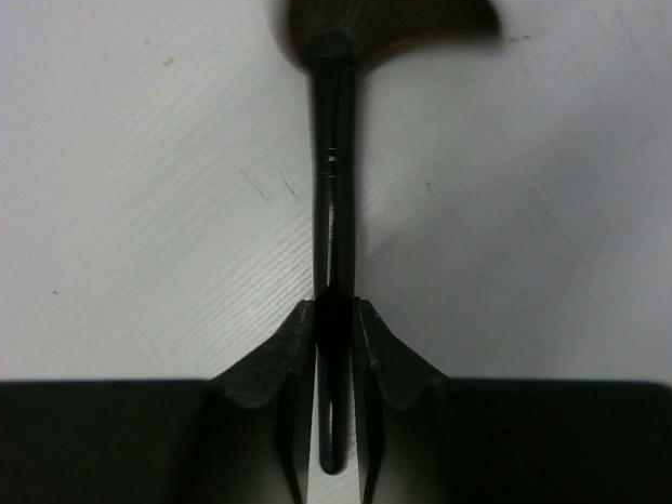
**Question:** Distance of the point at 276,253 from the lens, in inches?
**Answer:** ~6.1 inches

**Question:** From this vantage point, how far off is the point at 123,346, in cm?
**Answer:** ~17.0 centimeters

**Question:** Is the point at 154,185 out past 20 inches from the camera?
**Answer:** no

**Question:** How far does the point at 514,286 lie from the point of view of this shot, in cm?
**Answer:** ~14.1 centimeters

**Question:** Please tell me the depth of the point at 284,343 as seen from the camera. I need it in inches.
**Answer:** ~4.0 inches

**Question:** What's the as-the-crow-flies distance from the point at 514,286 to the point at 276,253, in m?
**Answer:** ~0.083 meters

